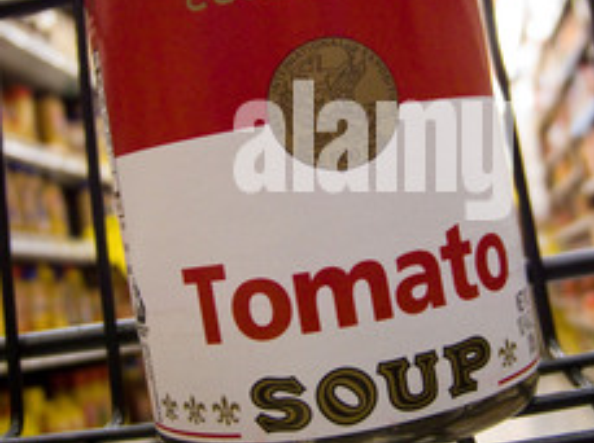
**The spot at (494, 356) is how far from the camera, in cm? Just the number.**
15.4

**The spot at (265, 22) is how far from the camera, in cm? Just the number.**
14.9

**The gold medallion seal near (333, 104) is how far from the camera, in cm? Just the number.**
14.7

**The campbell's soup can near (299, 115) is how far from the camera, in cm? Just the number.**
14.7

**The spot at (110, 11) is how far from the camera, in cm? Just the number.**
16.2

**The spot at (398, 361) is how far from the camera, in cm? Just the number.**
14.6

